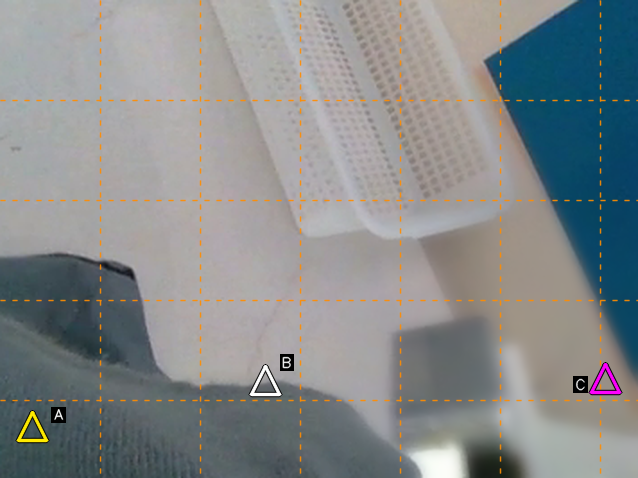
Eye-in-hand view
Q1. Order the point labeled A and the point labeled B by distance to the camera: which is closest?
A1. the point labeled A

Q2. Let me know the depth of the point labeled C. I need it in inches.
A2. 29.2 in

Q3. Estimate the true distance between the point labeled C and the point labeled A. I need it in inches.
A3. 29.9 in

